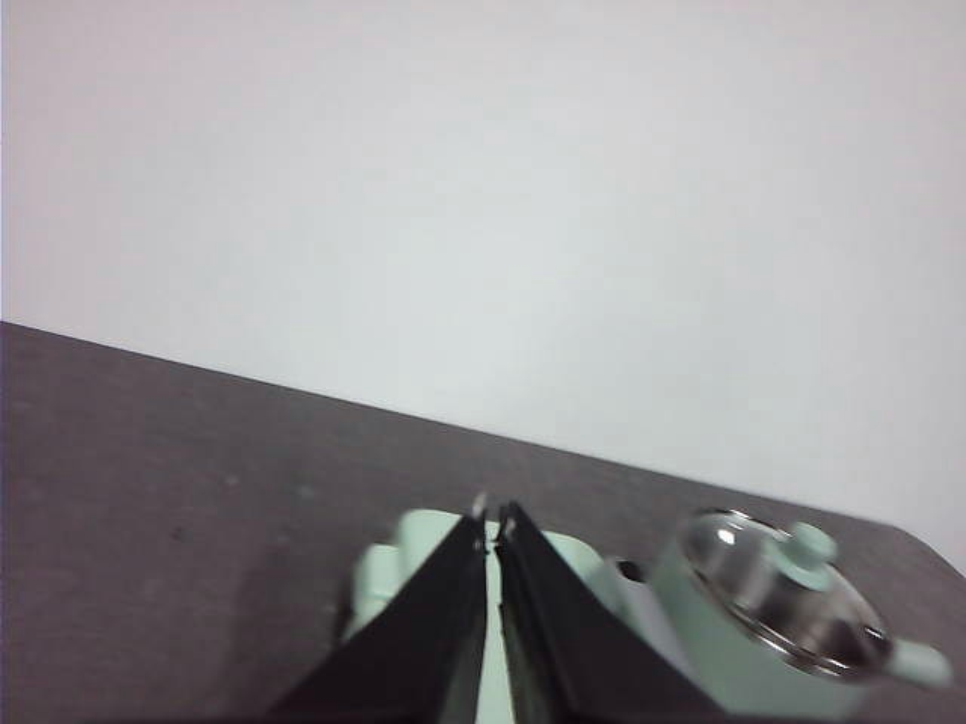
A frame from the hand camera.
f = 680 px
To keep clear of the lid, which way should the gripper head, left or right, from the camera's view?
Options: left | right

left

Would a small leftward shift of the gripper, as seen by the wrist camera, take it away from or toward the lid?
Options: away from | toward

away from

